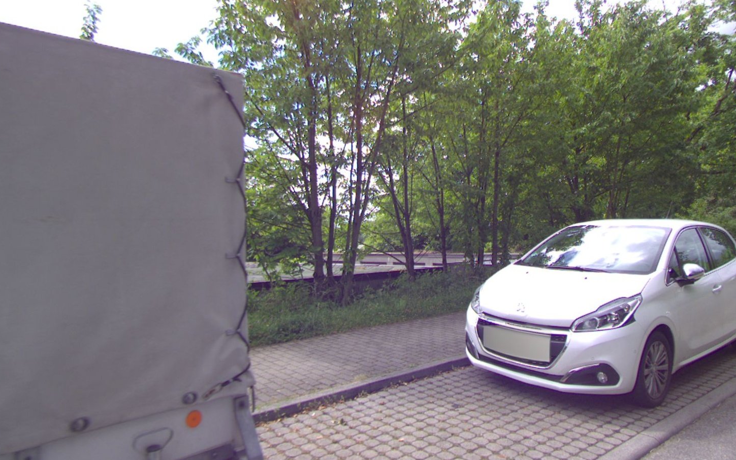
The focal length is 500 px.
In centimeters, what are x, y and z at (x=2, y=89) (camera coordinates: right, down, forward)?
(-111, -41, 155)

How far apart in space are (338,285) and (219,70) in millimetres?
6958

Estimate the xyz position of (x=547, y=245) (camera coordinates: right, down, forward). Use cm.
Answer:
(198, 17, 552)

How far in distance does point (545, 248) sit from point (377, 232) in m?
6.00

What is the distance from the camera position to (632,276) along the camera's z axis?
4188 mm

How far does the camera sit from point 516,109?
35.1ft

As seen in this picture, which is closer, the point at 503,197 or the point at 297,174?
the point at 297,174

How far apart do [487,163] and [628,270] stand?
22.6 ft

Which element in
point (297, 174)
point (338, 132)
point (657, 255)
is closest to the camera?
point (657, 255)

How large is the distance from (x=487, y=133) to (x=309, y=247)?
205 inches

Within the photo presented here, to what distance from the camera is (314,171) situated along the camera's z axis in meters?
10.1

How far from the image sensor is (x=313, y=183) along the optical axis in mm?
9739

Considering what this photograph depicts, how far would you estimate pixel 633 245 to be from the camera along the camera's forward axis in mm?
6626

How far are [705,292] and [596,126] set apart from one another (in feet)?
28.1

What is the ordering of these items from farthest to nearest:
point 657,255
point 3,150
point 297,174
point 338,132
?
point 338,132 → point 297,174 → point 657,255 → point 3,150

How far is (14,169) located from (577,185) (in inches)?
580

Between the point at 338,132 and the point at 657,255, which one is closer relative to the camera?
the point at 657,255

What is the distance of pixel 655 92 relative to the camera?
1179 centimetres

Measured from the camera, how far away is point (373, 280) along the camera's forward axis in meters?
11.4

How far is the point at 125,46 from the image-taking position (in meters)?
1.79

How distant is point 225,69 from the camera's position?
81.5 inches

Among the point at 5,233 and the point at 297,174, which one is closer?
the point at 5,233

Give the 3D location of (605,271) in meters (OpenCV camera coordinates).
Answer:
(2.06, 0.35, 4.33)
